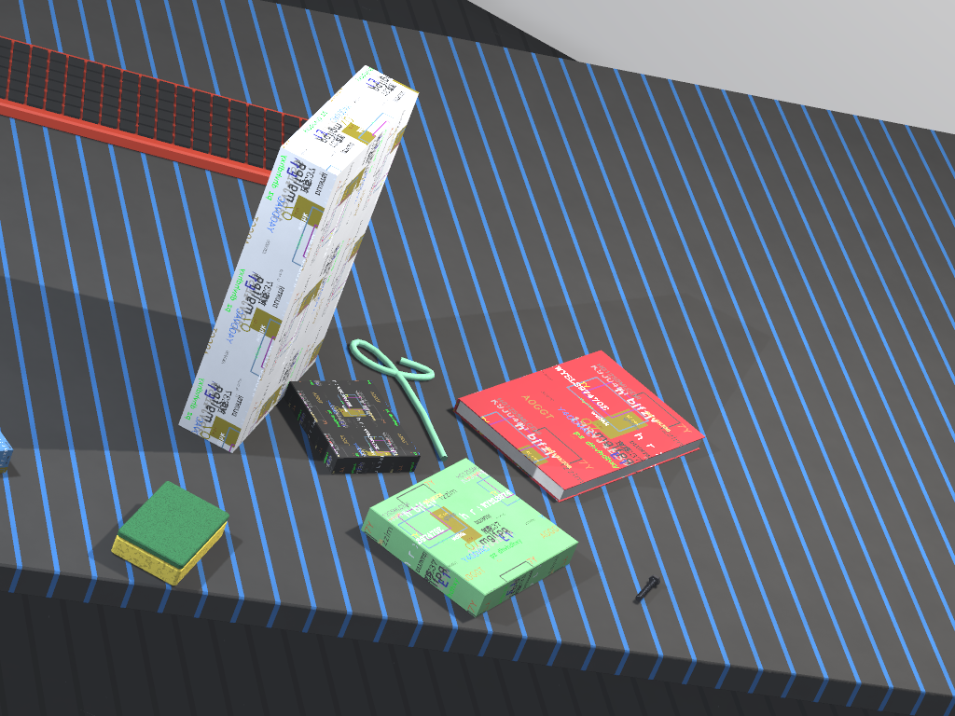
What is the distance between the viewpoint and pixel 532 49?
6.025 meters

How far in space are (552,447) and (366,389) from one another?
0.609ft

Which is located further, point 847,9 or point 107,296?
point 847,9

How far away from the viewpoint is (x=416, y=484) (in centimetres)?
364.4

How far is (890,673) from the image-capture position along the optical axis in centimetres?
370.2

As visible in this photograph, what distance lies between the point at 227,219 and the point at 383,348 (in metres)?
0.221

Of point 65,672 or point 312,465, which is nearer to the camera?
point 312,465

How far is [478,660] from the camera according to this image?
4757 mm

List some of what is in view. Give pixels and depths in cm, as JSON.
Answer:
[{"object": "box", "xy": [469, 537], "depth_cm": 360.5}, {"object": "bolt", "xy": [648, 586], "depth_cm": 367.2}]

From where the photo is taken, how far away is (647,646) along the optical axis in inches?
142.09

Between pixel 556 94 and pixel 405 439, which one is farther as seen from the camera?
pixel 556 94

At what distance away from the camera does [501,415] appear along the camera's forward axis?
12.478 ft

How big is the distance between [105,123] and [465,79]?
505mm

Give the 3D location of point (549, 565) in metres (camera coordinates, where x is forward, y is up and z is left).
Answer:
(3.631, -0.187, -0.065)

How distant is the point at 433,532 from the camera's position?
141.41 inches

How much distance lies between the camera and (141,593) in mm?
3443

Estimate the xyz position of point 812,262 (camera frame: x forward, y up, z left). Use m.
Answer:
(4.270, 0.101, -0.356)

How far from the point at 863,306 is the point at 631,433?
0.473 m
